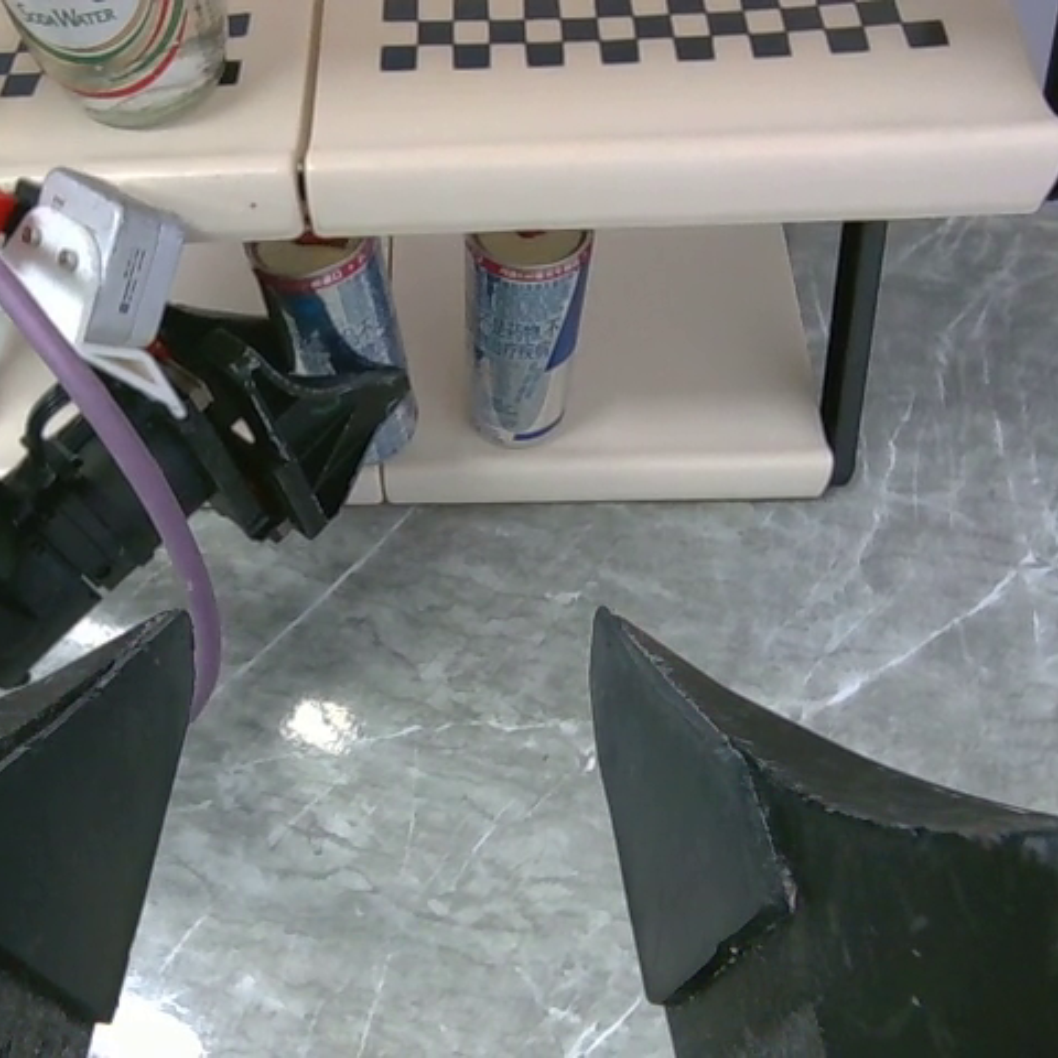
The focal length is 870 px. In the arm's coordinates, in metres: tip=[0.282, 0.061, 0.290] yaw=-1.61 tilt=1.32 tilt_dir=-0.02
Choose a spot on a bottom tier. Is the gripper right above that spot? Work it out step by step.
Bottom tier: at (693, 406)
Spot straight below the gripper: (458, 826)
Offset right in the picture: about 0.128 m
Offset up in the picture: about 0.207 m
Picture right, in the arm's axes = (cos(yaw), sin(yaw)) = (cos(-1.61), sin(-1.61)) = (-0.039, -0.999)
Picture up, in the arm's axes = (-sin(yaw), cos(yaw)) = (0.999, -0.039)
Move = offset right * picture right + offset up * picture up = 0.128 * (-0.039, -0.999) + 0.207 * (0.999, -0.039) = (0.202, -0.136) m
Target = tip + move = (0.282, 0.061) + (0.202, -0.136) = (0.484, -0.075) m
Distance to move = sqrt(0.202^2 + (-0.136)^2) = 0.244 m
Lined up (within 0.02 m)? 0.244 >= 0.02, so no
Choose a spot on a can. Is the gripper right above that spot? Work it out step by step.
Can: at (525, 281)
Spot straight below the gripper: (458, 826)
Offset right in the picture: about 0.036 m
Offset up in the picture: about 0.193 m
Picture right, in the arm's axes = (cos(yaw), sin(yaw)) = (cos(-1.61), sin(-1.61)) = (-0.039, -0.999)
Picture up, in the arm's axes = (-sin(yaw), cos(yaw)) = (0.999, -0.039)
Move = offset right * picture right + offset up * picture up = 0.036 * (-0.039, -0.999) + 0.193 * (0.999, -0.039) = (0.191, -0.043) m
Target = tip + move = (0.282, 0.061) + (0.191, -0.043) = (0.473, 0.018) m
Distance to move = sqrt(0.191^2 + (-0.043)^2) = 0.196 m
Lined up (within 0.02 m)? 0.196 >= 0.02, so no
